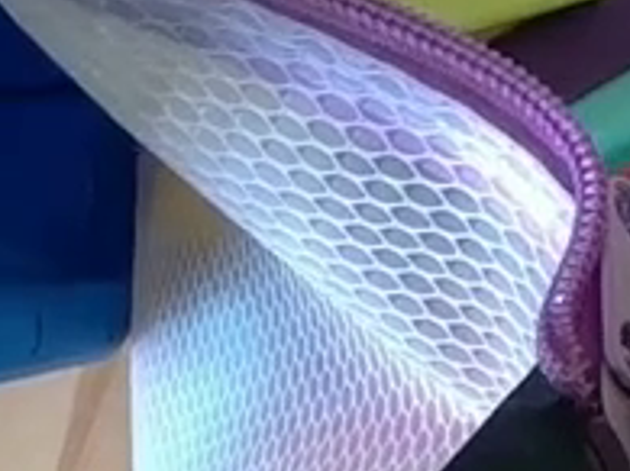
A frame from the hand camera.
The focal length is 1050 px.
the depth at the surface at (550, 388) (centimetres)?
9.5 cm

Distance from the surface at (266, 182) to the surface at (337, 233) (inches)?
0.4 in

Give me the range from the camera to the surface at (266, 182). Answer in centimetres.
13.2 cm

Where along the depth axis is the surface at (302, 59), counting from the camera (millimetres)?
116 mm

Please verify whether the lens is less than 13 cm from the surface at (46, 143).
no

